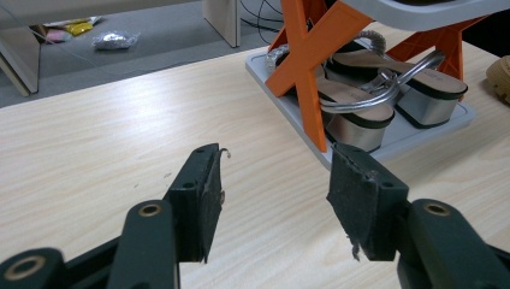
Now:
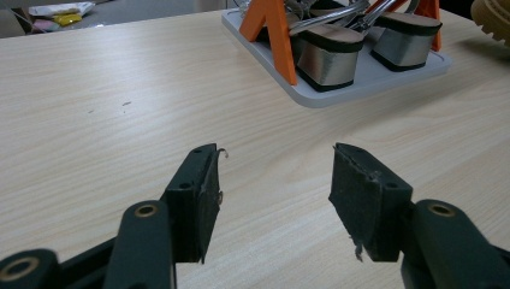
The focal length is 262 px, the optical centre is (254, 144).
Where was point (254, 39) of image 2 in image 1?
[281, 95]
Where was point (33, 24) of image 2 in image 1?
[46, 36]
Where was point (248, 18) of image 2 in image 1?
[275, 77]
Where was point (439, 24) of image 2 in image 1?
[465, 89]
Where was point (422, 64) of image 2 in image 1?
[446, 120]
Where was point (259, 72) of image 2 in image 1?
[287, 132]
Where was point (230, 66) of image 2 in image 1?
[259, 125]
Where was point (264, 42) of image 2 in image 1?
[290, 97]
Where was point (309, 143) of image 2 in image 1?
hidden
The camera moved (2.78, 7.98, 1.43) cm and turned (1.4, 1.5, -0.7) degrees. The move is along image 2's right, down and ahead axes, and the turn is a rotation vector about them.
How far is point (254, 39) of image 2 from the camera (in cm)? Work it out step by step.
Same point in image 1: (281, 95)
Lens distortion: small
Corrected for the turn = (281, 95) rotated by (-1.4, -1.5, 0.7) degrees = (275, 102)
Parallax in y = 102 - 39 = 63 px
Pixels from centre = 102 - 144 = -42 px
Depth = (focal length * move down - pixels from centre * move ahead) / parallax = (262 * 7.98 - (-42) * 1.43) / 63 = (2090.76 - (-60.06)) / 63 = 2150.82 / 63 = 34.1 cm
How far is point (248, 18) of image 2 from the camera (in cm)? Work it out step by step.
Same point in image 1: (275, 77)
Lens distortion: small
Corrected for the turn = (275, 77) rotated by (-1.4, -1.5, 0.7) degrees = (269, 84)
Parallax in y = 84 - 18 = 66 px
Pixels from centre = 84 - 144 = -60 px
Depth = (focal length * move down - pixels from centre * move ahead) / parallax = (262 * 7.98 - (-60) * 1.43) / 66 = (2090.76 - (-85.8)) / 66 = 2176.56 / 66 = 33.0 cm
